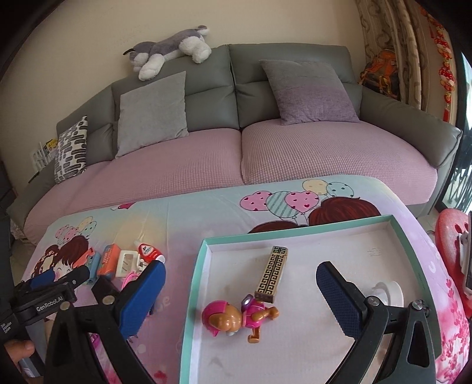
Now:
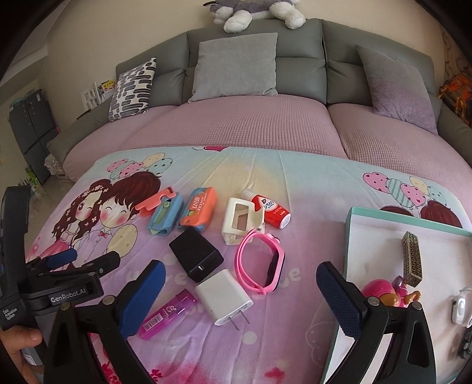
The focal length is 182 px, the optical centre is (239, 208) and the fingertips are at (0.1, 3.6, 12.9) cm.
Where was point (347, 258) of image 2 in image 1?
[199, 285]
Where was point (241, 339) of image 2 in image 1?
[137, 350]
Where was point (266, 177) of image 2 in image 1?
[154, 225]
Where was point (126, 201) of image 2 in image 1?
[69, 261]
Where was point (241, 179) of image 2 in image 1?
[136, 231]
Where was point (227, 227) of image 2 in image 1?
[118, 272]
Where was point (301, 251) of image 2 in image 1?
[171, 282]
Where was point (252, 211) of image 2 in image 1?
[135, 258]
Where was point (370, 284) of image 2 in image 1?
[207, 306]
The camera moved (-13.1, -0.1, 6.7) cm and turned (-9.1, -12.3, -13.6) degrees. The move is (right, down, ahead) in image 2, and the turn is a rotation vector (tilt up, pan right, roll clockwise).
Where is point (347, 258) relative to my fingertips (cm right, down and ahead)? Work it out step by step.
Match in image 1: (199, 285)
Lens distortion: too large to triangulate
Estimated depth ≈ 15.0 cm
Right of the camera ≈ 10.5 cm
Down from the camera ≈ 4.8 cm
From the fingertips = (right, down, depth) - fingertips = (10.5, 4.8, 15.0) - (0.1, 3.6, 12.9) = (10.4, 1.2, 2.1) cm
Between the fingers? no
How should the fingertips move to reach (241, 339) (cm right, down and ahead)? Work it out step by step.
Match in image 1: (137, 350)
Lens distortion: too large to triangulate
Estimated depth ≈ 14.0 cm
Right of the camera ≈ 0.2 cm
Down from the camera ≈ 12.3 cm
From the fingertips = (right, down, depth) - fingertips = (0.2, 12.3, 14.0) - (0.1, 3.6, 12.9) = (0.1, 8.7, 1.1) cm
Between the fingers? no
